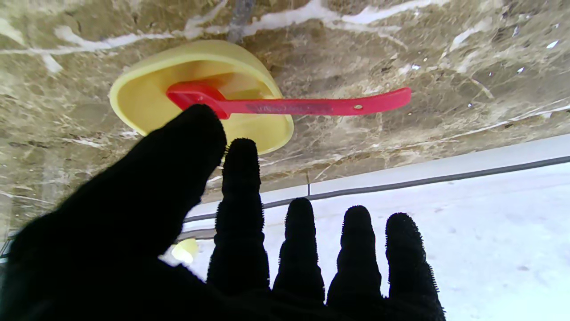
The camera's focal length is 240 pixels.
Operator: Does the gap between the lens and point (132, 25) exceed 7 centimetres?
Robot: Yes.
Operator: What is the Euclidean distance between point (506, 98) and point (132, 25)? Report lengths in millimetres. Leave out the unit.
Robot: 306
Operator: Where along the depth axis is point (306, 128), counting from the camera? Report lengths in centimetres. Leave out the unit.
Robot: 24.4
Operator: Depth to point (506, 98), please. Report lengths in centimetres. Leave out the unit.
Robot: 22.4
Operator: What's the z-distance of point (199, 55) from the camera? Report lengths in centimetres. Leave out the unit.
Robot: 11.7
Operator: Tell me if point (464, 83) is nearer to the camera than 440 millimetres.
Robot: Yes.
